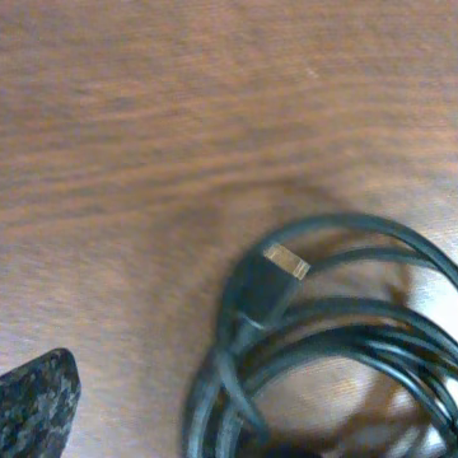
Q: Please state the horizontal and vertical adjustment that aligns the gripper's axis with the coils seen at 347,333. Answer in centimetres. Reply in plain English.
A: In gripper coordinates, pointing the fingers straight at the coils seen at 347,333 calls for a shift of 2.6 cm to the right and 3.9 cm down.
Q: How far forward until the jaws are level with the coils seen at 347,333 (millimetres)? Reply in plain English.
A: The coils seen at 347,333 lies ahead of the gripper tips, along the gripper axis, by 61 mm.
